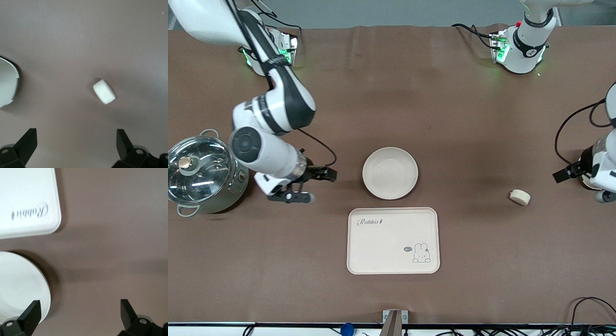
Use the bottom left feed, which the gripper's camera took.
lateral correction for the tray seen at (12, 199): left
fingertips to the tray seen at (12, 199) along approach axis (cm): 14
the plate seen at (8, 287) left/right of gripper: left
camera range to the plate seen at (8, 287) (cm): 34
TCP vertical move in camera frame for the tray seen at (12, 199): up
